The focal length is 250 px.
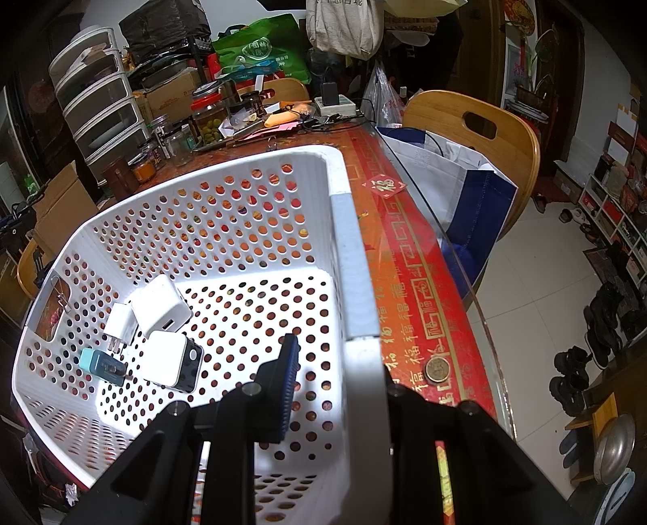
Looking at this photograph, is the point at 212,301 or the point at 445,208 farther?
the point at 445,208

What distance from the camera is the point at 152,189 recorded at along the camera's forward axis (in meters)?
0.18

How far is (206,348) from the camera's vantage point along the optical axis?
19.9 centimetres

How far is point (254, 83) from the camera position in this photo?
81.5 cm

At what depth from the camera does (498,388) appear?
15.3 cm

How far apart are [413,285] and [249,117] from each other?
59.7 centimetres

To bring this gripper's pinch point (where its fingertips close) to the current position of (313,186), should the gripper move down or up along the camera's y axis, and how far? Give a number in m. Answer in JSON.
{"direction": "up", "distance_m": 0.103}

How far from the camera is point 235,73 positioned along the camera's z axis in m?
0.76

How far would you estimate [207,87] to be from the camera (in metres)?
0.47

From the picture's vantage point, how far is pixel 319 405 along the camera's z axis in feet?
0.54

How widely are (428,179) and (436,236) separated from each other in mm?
236

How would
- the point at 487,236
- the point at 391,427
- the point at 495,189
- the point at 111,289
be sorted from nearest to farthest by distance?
the point at 391,427
the point at 111,289
the point at 495,189
the point at 487,236

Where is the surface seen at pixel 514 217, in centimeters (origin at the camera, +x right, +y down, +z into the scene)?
(37.3, -11.5, 36.4)

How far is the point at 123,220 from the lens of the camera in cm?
19.1

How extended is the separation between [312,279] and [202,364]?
0.13 metres

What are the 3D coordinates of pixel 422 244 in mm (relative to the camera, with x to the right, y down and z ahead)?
(111, -36, 258)

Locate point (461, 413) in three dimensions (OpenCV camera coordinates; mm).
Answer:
(46, 44, 64)

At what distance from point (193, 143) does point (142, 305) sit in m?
0.54

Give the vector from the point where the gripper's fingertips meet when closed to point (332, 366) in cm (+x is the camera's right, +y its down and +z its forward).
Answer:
(0.8, 3.0, 5.1)

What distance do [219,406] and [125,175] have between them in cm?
70.9

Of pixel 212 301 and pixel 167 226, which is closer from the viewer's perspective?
pixel 167 226

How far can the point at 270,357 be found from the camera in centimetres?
18.9

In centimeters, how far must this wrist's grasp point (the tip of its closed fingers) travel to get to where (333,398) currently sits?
6.2

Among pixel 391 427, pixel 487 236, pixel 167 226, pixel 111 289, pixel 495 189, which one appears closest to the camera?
pixel 391 427

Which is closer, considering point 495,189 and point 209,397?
point 209,397

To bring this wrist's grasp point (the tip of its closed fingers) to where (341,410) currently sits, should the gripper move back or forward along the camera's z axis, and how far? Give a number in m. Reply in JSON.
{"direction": "forward", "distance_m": 0.029}

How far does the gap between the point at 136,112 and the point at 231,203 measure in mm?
736
